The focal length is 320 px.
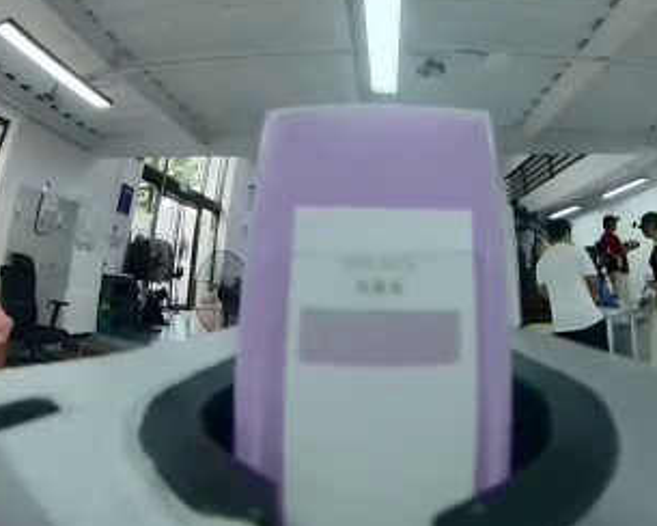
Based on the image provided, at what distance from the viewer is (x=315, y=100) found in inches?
112.20

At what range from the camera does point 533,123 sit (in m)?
2.749

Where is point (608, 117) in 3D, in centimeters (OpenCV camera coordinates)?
(314.2, -143.5, 256.8)

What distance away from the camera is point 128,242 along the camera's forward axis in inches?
198.55

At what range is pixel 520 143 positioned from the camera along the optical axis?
3.054 m

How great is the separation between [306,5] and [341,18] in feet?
0.996

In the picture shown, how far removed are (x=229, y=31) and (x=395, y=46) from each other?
49.81 inches

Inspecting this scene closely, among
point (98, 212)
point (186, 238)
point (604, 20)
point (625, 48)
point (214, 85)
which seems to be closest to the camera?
point (604, 20)

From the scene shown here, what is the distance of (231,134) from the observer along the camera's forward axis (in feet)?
12.177

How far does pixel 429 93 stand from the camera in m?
2.586

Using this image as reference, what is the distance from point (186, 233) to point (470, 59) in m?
5.304

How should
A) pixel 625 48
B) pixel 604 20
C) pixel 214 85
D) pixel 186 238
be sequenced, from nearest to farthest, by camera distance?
pixel 604 20, pixel 625 48, pixel 214 85, pixel 186 238

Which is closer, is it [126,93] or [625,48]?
[625,48]

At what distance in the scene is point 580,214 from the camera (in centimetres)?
453.8

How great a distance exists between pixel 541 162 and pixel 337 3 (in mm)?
4560

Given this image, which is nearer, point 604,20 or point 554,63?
point 604,20

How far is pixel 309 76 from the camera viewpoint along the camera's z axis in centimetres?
245.6

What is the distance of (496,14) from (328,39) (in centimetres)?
121.8

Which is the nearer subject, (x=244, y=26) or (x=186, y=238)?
(x=244, y=26)

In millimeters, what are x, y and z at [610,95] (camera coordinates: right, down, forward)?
(2768, -1462, 2158)

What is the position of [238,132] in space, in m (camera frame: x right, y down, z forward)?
(-1.132, -1.504, 3.689)

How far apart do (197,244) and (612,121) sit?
6.495m

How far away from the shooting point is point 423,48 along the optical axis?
1.960 meters
